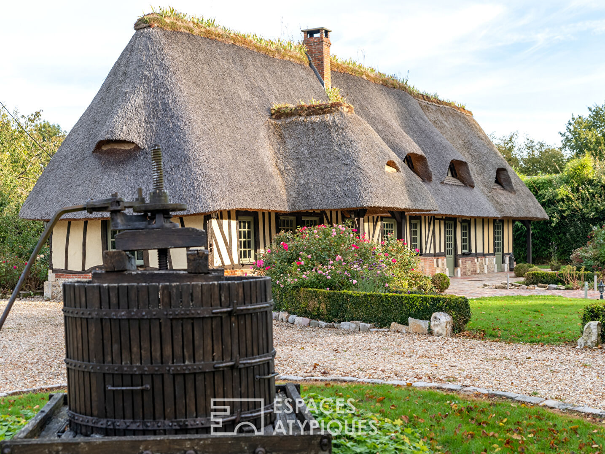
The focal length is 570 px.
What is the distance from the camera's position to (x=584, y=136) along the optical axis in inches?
1616

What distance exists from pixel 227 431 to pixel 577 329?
7.15 metres

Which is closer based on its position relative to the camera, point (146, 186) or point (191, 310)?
point (191, 310)

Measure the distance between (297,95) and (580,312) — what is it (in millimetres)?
9913

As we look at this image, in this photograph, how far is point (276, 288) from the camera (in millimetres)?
10791

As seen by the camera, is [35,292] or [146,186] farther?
[35,292]

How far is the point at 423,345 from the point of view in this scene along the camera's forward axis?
8.03m

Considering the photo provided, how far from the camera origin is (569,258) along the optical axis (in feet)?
81.1

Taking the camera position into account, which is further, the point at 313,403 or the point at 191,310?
the point at 313,403

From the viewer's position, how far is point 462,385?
5.92m

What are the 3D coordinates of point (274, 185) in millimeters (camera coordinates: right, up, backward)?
(-674, 980, -13609)

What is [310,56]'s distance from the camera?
61.3 feet

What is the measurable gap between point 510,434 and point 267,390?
6.84 ft

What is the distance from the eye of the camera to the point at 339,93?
18.3 meters

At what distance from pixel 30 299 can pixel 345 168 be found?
27.7 feet

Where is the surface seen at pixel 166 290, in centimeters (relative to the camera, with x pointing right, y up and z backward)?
(-78, -37, -326)

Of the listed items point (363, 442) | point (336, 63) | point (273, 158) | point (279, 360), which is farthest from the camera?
point (336, 63)

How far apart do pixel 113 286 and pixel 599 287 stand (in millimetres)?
11807

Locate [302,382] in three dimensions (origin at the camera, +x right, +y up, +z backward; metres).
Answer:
(0.00, -1.66, -6.09)

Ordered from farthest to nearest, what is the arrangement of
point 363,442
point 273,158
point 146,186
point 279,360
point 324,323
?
point 273,158, point 146,186, point 324,323, point 279,360, point 363,442

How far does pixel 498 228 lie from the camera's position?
24.0 m

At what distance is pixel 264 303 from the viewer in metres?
3.63

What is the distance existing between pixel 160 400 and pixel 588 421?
3637 millimetres
